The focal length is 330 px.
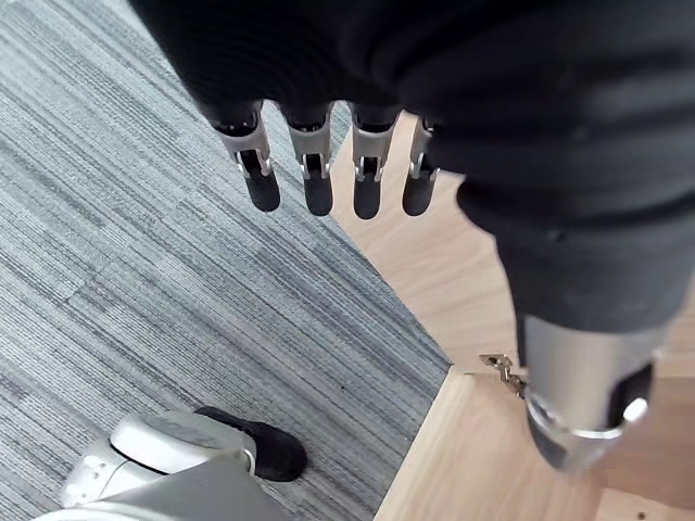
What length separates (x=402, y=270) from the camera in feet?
1.816

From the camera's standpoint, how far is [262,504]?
0.877 ft

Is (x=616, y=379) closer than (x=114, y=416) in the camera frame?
Yes

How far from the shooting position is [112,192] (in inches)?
21.72

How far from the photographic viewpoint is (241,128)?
0.391 feet

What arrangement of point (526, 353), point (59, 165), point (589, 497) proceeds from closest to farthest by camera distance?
point (526, 353)
point (59, 165)
point (589, 497)

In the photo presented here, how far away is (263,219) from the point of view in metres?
0.625

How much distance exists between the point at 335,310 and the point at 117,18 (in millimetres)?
701

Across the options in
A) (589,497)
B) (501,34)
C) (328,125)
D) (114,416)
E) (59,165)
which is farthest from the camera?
(589,497)

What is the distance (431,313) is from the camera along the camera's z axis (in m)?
0.568

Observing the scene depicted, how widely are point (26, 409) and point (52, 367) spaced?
6.0cm

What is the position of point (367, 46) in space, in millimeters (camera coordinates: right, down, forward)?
(2, -36, 54)

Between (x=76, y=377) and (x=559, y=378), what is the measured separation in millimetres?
620

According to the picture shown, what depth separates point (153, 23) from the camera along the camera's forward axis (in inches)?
2.37

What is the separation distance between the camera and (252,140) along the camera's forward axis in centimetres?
12.8

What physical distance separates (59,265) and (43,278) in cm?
2.6

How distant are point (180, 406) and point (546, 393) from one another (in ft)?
1.862

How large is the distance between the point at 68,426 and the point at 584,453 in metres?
0.620

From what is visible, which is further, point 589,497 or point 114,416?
point 589,497

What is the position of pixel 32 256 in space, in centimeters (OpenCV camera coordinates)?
(-48.9, -2.0, 49.4)

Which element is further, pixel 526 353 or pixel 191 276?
pixel 191 276

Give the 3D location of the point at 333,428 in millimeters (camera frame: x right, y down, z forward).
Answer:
(-41, 272, 571)

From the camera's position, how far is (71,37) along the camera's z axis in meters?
0.595
